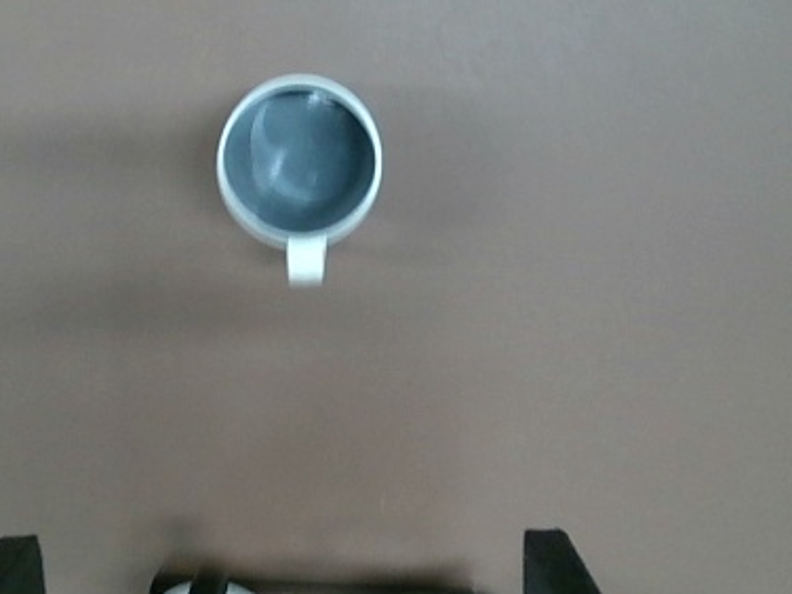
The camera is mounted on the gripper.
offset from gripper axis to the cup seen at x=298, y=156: 1.0 cm to the left / 7.7 cm up
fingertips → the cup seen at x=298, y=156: 34.8 cm
